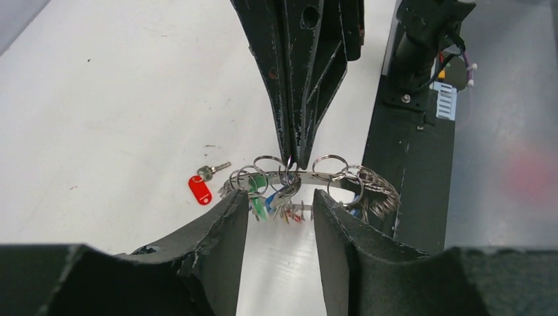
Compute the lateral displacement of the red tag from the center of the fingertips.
0.127 metres to the left.
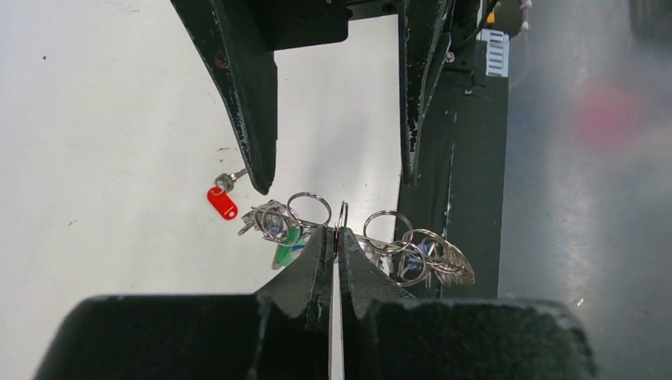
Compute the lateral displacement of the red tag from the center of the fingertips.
0.144 metres to the left.
